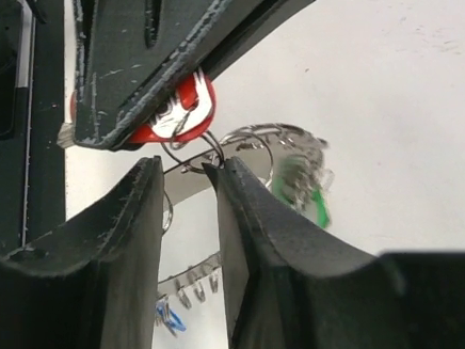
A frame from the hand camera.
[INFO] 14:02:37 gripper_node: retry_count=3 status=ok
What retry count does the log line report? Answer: The log line reports a retry count of 3.
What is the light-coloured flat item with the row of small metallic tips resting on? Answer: It is on the pale, plain surface.
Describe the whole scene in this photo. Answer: Dark gripper fingers reach in over a pale, plain surface. Beyond them is a light-coloured flat item with thin, curved, wire-like pieces around it and a row of small metallic tips along one edge. Touches of red, green and blue stand out, and parts of the picture are blurry.
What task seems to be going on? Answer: Handling thin wire-like pieces with a gripper
